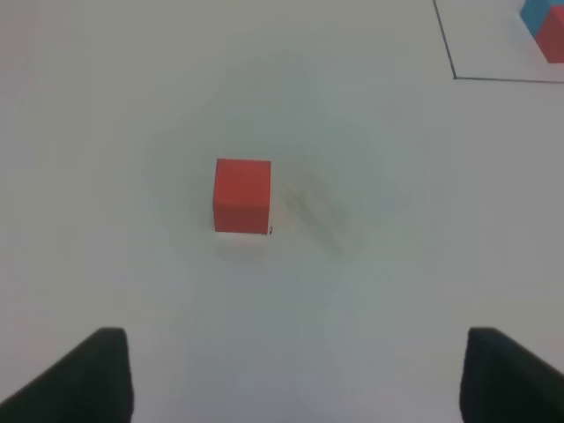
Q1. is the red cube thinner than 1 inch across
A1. no

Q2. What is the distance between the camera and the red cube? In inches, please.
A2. around 14.1 inches

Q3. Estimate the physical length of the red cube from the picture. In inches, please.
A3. around 2.1 inches

